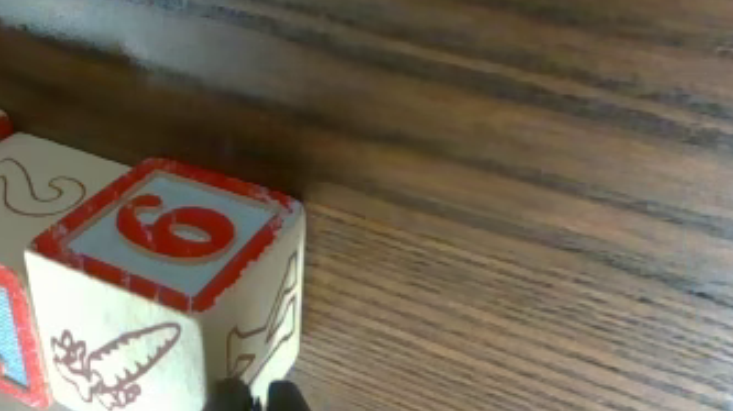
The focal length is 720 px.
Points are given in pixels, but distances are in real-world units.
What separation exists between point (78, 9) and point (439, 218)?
0.209 ft

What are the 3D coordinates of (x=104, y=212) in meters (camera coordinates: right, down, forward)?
(-0.037, 0.001, 0.098)

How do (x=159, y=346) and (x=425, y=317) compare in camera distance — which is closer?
(x=159, y=346)

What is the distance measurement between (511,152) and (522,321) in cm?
2.6

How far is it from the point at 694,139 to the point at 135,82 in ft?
0.253

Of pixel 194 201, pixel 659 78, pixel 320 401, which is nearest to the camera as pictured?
pixel 659 78

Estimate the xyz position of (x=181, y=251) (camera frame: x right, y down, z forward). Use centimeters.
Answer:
(-2.5, 0.6, 9.3)

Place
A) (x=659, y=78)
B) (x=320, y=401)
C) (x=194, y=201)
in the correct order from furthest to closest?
(x=320, y=401) → (x=194, y=201) → (x=659, y=78)

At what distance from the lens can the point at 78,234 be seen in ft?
0.305

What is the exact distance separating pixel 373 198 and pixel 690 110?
4.1 cm

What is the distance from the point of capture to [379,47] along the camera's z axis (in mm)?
91

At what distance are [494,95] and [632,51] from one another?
0.016 metres

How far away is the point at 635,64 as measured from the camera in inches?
3.23

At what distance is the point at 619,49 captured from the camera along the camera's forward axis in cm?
8.2

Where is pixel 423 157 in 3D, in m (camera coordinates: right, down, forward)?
(0.007, -0.007, 0.097)

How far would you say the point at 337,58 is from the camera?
94 millimetres

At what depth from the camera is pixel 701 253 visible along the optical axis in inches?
3.58

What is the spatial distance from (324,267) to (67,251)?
40 mm

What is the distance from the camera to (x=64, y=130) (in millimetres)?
120

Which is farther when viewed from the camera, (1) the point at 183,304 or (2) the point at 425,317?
(2) the point at 425,317

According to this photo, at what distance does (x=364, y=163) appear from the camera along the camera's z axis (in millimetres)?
101

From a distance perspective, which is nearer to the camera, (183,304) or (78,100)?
(183,304)

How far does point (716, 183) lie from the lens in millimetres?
86
